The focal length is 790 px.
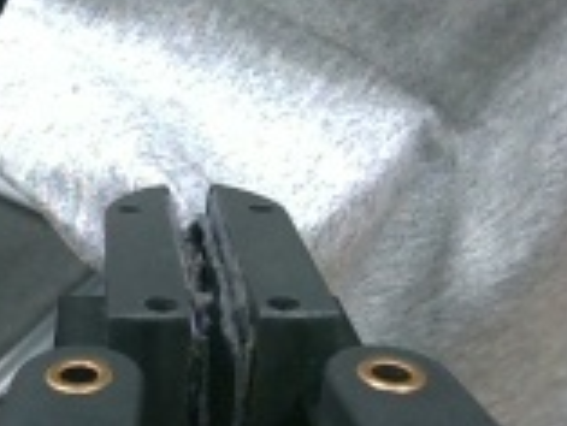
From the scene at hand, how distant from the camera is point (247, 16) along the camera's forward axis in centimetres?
17.2

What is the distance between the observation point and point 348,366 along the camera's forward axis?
7.9 centimetres

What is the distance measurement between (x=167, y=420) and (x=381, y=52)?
0.347ft

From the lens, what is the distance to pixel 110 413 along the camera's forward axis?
6.8 centimetres

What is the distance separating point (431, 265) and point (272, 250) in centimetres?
7.2

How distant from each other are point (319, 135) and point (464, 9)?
0.04 m

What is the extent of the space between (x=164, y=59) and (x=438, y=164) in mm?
60

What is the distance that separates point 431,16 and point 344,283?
0.189 feet

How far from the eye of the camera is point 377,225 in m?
0.15

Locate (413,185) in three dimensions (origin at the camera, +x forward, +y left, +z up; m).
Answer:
(0.162, -0.024, 0.005)

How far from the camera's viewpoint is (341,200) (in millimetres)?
144

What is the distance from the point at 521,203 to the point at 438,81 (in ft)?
0.10

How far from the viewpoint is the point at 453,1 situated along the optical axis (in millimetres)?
166

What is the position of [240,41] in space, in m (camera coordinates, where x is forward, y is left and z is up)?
(0.170, 0.010, 0.036)

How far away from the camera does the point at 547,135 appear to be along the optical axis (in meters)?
0.17

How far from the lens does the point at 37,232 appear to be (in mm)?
1620

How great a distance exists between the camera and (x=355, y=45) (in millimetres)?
171

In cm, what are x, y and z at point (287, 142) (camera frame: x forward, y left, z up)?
(15.5, 0.0, 1.3)
